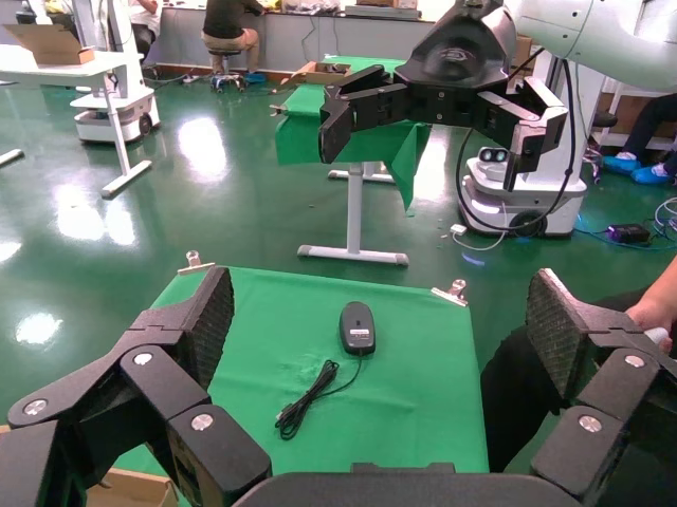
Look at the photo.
Input: I'm checking: the spot at pixel (358, 326) further than 2 ft from the camera?
Output: Yes
Input: How far back from the lens is pixel (359, 21) (feet)? Digits only.
Output: 16.3
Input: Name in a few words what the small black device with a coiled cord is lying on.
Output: The green-covered table
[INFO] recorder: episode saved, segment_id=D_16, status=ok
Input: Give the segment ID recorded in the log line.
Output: D_16
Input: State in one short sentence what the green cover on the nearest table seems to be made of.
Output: It seems to be made of fabric.
Input: In this picture, how far from the camera is pixel (18, 164) (feet)? Digits only.
Output: 10.5
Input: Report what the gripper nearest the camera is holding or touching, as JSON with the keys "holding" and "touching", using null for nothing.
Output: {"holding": null, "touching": null}
